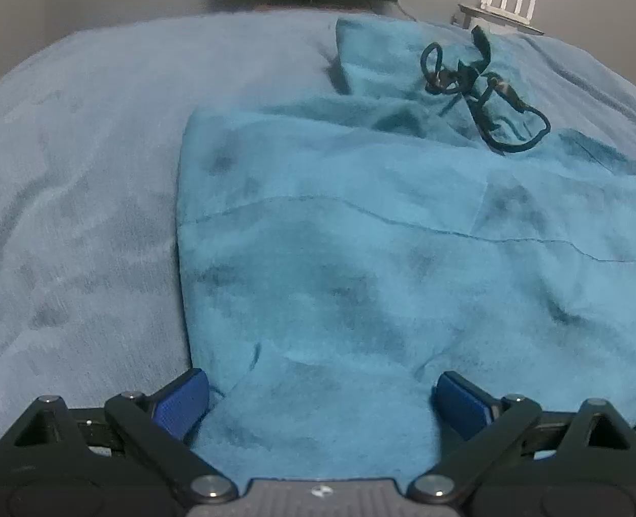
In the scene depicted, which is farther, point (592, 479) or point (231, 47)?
point (231, 47)

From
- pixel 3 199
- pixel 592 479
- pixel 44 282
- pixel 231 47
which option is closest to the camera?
pixel 592 479

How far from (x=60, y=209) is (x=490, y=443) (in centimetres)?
31.5

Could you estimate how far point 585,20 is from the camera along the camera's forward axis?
1.287 m

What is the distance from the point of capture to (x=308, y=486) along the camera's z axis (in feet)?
0.194

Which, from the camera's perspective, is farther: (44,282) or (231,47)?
(231,47)

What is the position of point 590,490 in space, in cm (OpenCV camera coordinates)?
(4.9, 4.1, 4.4)

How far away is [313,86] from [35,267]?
1.251ft

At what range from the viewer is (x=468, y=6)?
4.506 feet

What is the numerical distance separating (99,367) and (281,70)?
1.495 ft

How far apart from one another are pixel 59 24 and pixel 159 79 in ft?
6.057

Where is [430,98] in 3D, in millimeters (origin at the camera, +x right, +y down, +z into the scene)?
(126, -182, 386)

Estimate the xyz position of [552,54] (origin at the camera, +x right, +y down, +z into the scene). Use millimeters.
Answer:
(612, -549, 741)

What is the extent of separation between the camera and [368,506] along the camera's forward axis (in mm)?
54

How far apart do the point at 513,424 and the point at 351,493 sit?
0.159 feet

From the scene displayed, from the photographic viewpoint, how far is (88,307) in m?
0.193

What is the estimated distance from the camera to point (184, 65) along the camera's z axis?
496mm

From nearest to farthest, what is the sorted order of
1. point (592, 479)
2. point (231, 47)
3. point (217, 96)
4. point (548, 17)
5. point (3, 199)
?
1. point (592, 479)
2. point (3, 199)
3. point (217, 96)
4. point (231, 47)
5. point (548, 17)

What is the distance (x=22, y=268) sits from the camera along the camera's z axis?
8.12 inches

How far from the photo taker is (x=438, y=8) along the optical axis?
142.7cm

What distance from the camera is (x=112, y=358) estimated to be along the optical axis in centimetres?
17.5

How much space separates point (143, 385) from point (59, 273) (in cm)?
10.6
